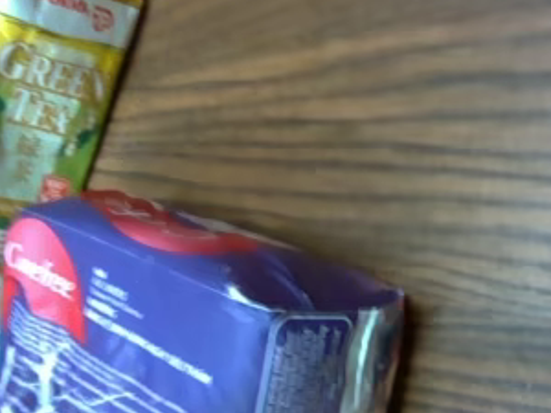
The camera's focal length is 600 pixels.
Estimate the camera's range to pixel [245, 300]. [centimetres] 12.6
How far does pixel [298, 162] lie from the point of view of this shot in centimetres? 18.5
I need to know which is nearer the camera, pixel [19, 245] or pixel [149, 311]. pixel [149, 311]
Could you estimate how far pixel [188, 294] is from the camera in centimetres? 13.6
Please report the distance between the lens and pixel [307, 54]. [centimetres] 18.5
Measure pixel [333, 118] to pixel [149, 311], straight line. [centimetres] 7.7
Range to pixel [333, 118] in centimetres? 17.8
